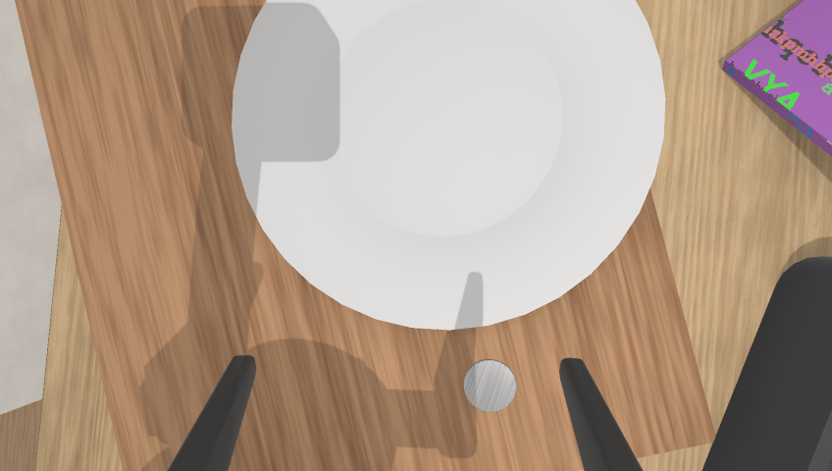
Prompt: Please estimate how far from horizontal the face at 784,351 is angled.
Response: 90°

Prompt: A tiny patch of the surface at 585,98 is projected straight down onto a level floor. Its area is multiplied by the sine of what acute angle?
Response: 68°

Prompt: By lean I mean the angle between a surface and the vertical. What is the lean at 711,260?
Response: 90°

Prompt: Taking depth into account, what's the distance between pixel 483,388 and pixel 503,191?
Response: 9.6 centimeters

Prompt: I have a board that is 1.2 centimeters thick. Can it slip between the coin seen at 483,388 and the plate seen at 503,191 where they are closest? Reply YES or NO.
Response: YES

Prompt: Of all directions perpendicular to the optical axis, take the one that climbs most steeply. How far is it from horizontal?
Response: 6°

